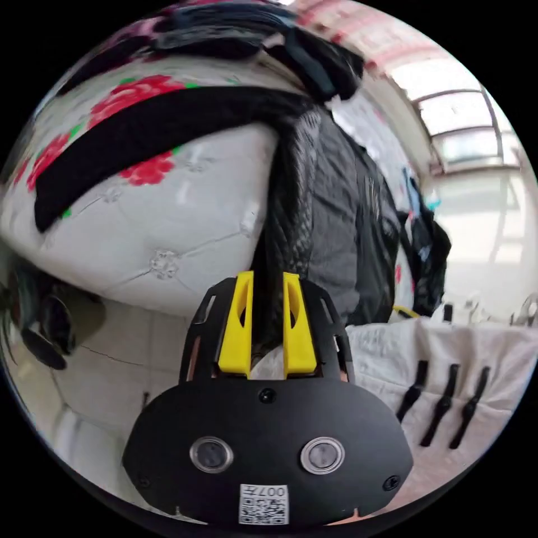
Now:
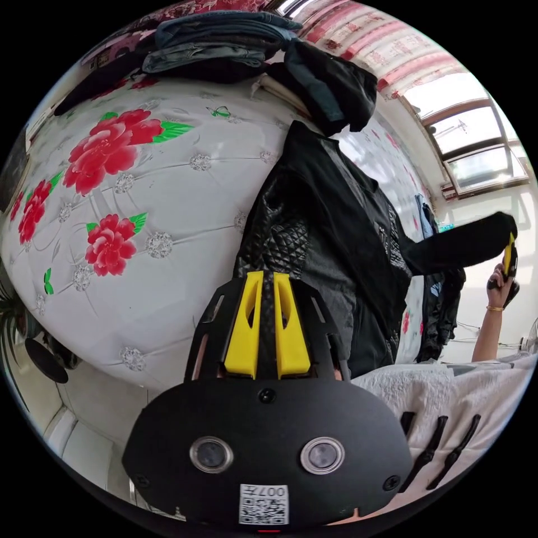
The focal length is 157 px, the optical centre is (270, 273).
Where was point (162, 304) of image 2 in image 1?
[227, 242]
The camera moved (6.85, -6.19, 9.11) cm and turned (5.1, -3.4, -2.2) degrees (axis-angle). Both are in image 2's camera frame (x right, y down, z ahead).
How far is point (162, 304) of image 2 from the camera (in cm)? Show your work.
Match in image 1: (227, 242)
Lens distortion: too large to triangulate
Depth: about 14.7 cm
